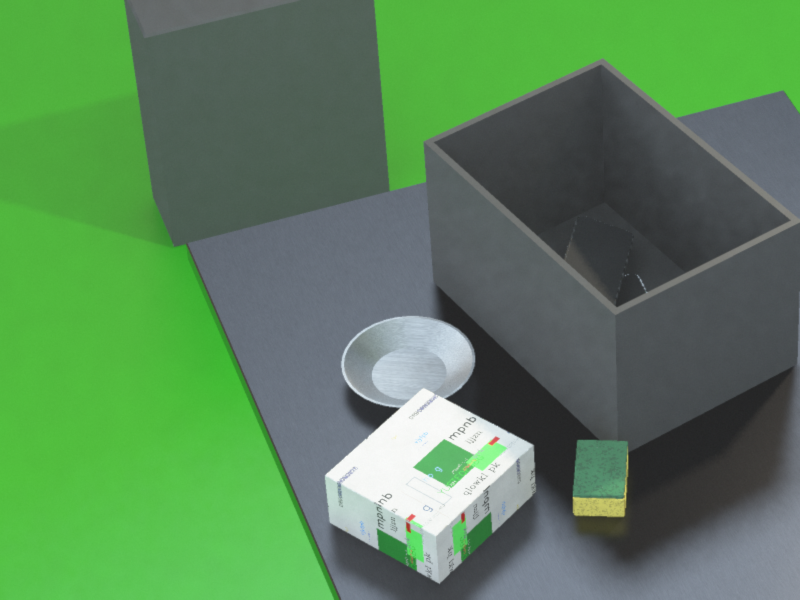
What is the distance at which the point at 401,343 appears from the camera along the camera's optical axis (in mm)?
3797

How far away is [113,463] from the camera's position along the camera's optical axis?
5.043m

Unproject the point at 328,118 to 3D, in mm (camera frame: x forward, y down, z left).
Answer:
(5349, -304, 120)

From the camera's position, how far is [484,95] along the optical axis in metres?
5.683

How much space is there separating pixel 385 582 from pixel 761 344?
529 millimetres

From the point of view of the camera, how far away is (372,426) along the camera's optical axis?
145.85 inches

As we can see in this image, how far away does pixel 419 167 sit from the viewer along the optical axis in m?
5.544

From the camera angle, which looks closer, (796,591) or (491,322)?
(796,591)

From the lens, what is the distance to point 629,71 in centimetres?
570.9

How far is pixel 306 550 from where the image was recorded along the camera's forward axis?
4876 mm

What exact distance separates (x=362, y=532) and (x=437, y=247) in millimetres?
433

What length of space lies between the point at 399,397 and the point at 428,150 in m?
0.291

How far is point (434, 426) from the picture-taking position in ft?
11.774

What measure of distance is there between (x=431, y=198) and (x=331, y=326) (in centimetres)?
20.0

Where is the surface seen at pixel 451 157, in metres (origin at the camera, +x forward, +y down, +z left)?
(3.770, -0.168, -0.061)

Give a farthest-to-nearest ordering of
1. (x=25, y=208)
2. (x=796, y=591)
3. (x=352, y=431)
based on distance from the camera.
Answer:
(x=25, y=208) > (x=352, y=431) > (x=796, y=591)

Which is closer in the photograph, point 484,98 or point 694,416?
point 694,416
